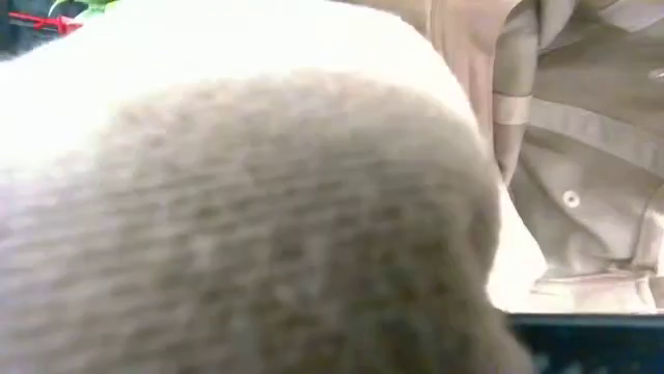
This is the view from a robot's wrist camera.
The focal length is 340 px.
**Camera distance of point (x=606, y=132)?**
6.2 inches

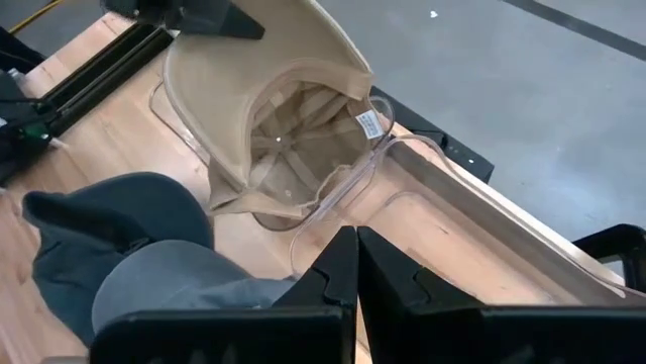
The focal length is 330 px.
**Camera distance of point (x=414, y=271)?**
2.8 inches

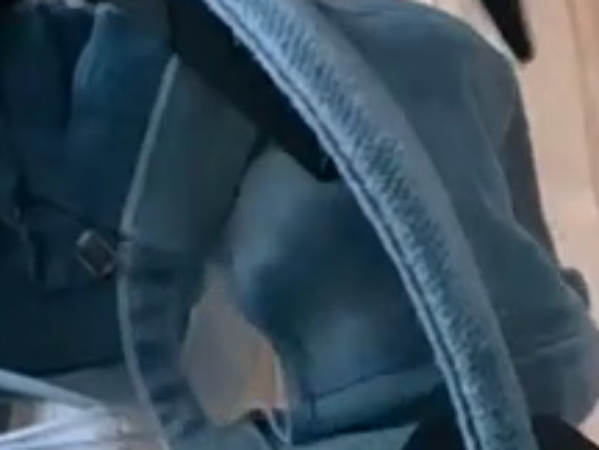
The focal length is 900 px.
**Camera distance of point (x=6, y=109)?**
19.4 inches

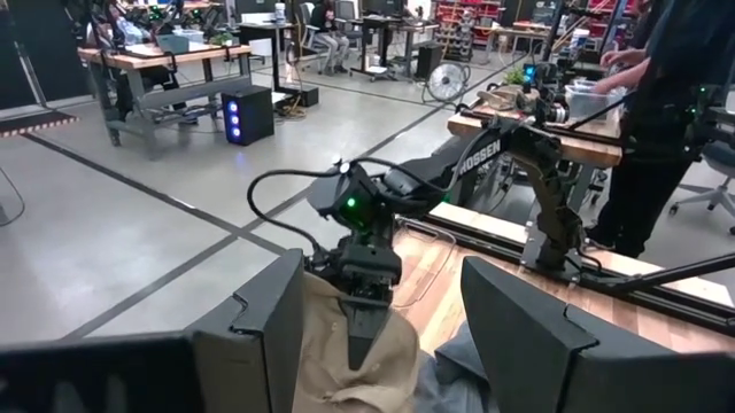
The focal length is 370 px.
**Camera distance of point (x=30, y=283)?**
75.2 inches

